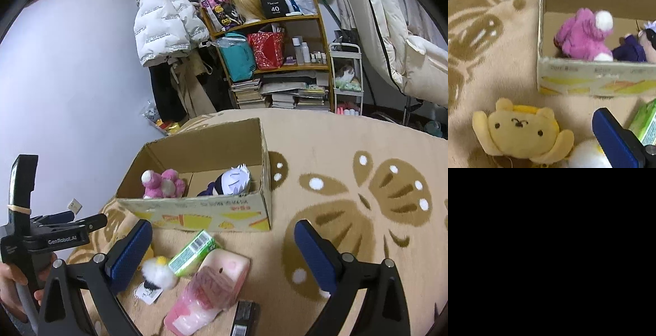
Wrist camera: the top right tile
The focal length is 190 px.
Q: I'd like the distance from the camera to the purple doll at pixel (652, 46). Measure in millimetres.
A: 239
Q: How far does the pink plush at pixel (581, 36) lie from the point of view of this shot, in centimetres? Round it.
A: 20
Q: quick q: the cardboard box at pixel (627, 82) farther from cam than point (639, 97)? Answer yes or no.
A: No.
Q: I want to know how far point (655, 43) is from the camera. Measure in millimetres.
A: 238
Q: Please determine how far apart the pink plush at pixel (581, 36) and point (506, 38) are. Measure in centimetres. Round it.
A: 14
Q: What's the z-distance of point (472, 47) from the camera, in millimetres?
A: 281
